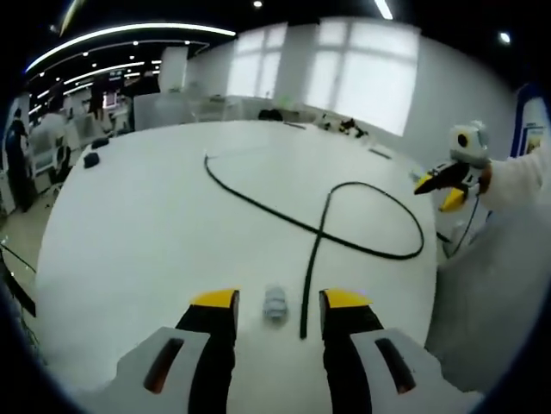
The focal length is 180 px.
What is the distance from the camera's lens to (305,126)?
4.706ft

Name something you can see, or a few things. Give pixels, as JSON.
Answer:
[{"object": "cable gland", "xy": [274, 304]}]

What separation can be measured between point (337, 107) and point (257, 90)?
1.699 m

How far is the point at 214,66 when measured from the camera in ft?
11.475

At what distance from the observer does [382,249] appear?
262 millimetres

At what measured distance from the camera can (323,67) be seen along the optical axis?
2079 millimetres

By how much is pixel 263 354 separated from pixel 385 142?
8.417 ft

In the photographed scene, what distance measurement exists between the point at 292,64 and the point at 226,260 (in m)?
3.298

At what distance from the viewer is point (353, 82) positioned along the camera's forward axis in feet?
6.293

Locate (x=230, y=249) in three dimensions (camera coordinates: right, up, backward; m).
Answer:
(-0.059, -0.050, -0.216)

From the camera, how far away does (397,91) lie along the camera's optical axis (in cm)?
158.9

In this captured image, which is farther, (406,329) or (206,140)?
(206,140)

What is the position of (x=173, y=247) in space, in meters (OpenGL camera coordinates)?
(-0.129, -0.048, -0.195)

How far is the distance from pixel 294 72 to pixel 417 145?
2.206 m

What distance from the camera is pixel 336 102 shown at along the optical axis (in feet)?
7.262

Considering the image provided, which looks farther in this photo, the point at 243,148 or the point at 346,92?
the point at 346,92

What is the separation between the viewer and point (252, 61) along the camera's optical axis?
2.797 meters

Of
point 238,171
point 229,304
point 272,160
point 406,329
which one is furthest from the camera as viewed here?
point 272,160
